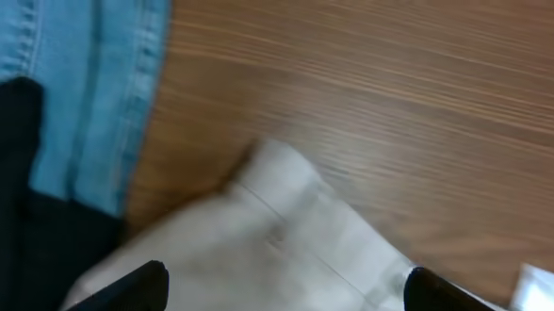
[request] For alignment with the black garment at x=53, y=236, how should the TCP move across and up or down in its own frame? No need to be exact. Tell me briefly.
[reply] Move the gripper 16cm left and 6cm down.
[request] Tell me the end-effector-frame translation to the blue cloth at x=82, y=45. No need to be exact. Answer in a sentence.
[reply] Seen from the gripper's frame, the fingertips reach the blue cloth at x=82, y=45 by moving 14cm left, 6cm up and 15cm forward.
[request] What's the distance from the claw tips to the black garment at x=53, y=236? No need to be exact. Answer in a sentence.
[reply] From the fingertips, the distance to the black garment at x=53, y=236 comes to 20cm.
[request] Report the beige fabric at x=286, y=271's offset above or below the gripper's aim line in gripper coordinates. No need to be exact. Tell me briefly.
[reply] Shift 10cm down.
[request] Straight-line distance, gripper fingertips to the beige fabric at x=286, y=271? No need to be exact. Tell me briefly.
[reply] The beige fabric at x=286, y=271 sits 15cm from the gripper's fingertips.
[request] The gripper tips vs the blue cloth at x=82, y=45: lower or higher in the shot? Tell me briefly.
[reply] In the shot, the gripper tips appear lower than the blue cloth at x=82, y=45.
